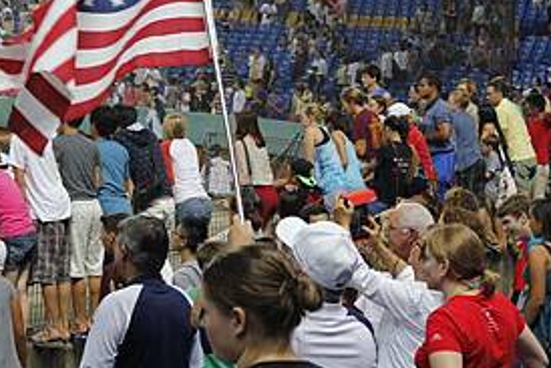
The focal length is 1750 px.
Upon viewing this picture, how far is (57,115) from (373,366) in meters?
1.80

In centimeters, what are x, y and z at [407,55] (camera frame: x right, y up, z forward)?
(152, 149, 2015)

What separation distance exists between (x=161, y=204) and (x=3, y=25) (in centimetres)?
2616

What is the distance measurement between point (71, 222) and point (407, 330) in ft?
15.0

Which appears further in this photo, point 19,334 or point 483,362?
point 19,334

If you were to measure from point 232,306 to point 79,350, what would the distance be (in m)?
6.80

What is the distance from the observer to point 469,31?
19171 millimetres

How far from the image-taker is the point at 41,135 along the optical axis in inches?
283

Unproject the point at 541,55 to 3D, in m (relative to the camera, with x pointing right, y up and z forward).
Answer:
(4.58, 2.21, 29.90)

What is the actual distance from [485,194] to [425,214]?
7215mm

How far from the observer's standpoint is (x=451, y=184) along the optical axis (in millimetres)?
14535

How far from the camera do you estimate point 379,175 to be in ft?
43.1

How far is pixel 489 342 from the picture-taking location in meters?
5.75

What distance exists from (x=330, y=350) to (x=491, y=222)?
4848mm

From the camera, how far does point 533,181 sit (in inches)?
628

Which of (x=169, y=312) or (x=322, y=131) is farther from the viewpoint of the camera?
(x=322, y=131)

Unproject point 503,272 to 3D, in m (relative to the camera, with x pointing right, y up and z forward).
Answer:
(1.78, -0.69, 13.63)

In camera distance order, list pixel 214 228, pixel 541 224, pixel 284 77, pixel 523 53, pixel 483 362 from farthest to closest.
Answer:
1. pixel 523 53
2. pixel 284 77
3. pixel 214 228
4. pixel 541 224
5. pixel 483 362

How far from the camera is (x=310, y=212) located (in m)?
7.82

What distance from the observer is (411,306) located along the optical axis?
646 centimetres

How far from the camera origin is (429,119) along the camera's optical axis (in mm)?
14493

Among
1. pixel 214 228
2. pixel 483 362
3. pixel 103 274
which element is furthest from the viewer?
pixel 214 228
